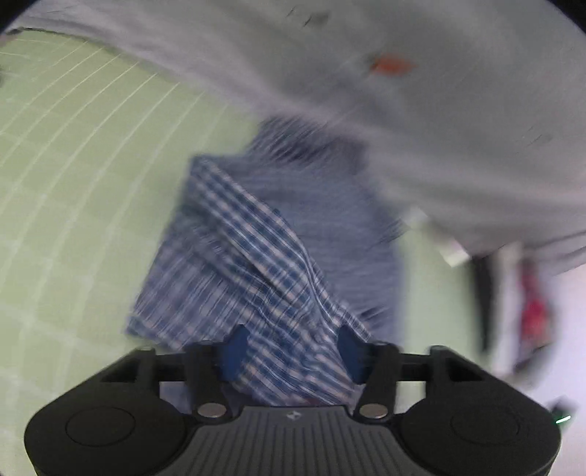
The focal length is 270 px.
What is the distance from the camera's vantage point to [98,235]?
0.181m

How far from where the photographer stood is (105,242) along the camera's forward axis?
0.184 meters

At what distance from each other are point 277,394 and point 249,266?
10.6 centimetres

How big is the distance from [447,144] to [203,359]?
0.481 m

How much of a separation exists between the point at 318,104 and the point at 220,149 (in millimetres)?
175

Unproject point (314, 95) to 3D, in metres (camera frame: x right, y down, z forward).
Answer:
(0.035, -0.245, 0.349)

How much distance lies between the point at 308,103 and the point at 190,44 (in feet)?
0.661

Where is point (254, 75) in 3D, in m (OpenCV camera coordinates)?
(-0.051, -0.267, 0.323)

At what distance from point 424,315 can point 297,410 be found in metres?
0.466

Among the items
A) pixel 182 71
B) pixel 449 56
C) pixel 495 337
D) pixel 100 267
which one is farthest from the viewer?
pixel 495 337

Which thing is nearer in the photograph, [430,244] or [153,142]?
[153,142]

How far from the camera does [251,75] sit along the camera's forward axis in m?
0.323

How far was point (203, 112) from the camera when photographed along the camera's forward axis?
11.94 inches

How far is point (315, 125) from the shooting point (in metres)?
0.390

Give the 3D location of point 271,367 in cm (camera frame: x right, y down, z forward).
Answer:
(-1.5, 8.4, 20.6)

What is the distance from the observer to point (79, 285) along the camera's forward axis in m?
0.160

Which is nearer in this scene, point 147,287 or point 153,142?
point 147,287

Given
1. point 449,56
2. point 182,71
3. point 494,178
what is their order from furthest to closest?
1. point 494,178
2. point 182,71
3. point 449,56

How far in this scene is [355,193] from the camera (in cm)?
37.2

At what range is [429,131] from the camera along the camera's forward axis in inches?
14.61

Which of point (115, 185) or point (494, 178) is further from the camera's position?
point (494, 178)

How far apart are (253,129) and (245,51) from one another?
0.121m

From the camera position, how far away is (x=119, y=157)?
21.3 cm
